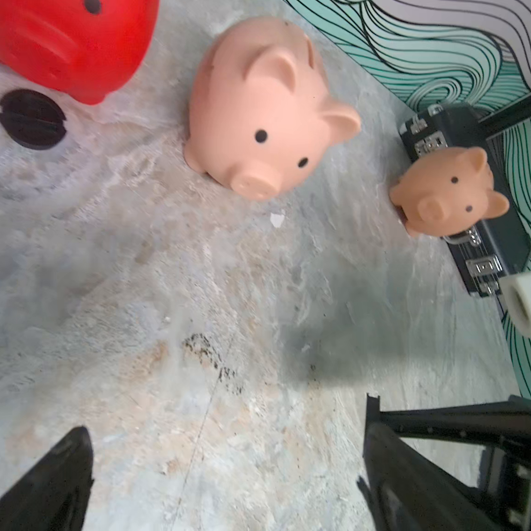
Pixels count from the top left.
How much should the claw move across and up or down to aim at the round plug located at x=33, y=118? Measure in centimetres. Digits only. Count left and up as positive.
=> [11.9, 7.5]
Moving forward 10 cm along where it's aimed, does the hand stay short of the round plug located at x=33, y=118? Yes or no?
=> Yes
